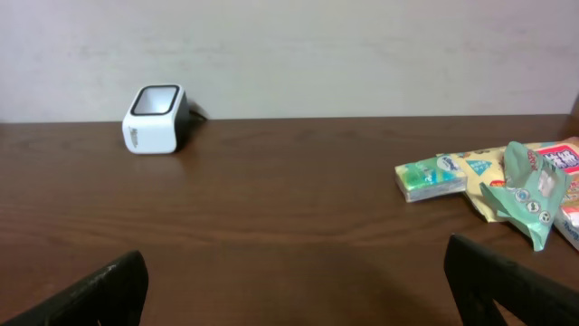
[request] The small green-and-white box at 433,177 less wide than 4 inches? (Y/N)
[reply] Y
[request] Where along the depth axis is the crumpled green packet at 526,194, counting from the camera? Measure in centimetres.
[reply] approx. 31.8 centimetres
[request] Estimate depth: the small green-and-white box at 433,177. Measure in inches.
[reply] approx. 14.4 inches
